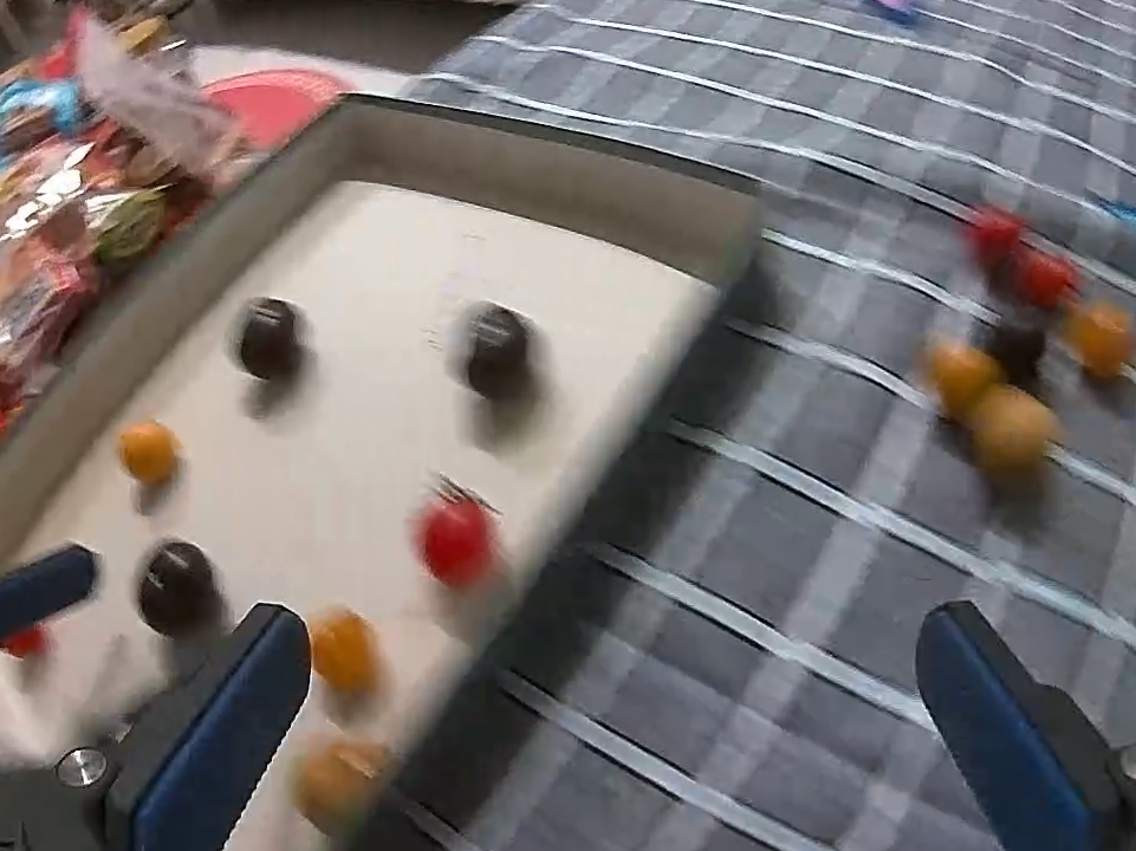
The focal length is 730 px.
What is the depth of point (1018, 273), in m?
0.216
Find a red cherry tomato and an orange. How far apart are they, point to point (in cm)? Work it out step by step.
Red cherry tomato: at (454, 527), depth ≈ 17.7 cm
Orange: at (1098, 330), depth ≈ 18.8 cm
Gap across the image ≈ 19.7 cm
Depth gap = 18.8 − 17.7 = 1.1 cm
Straight-line distance = √(gap across the image² + depth gap²) = √(19.7² + 1.1²) = 19.7 cm
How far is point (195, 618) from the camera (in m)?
0.180
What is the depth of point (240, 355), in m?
0.229
